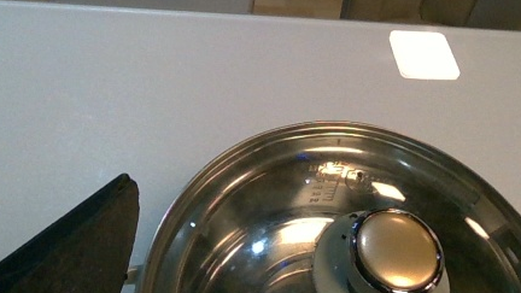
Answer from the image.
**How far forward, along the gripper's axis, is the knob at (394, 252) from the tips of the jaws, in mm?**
76 millimeters.

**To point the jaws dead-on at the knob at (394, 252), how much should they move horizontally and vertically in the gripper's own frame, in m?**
Right by 0.038 meters, down by 0.101 meters.

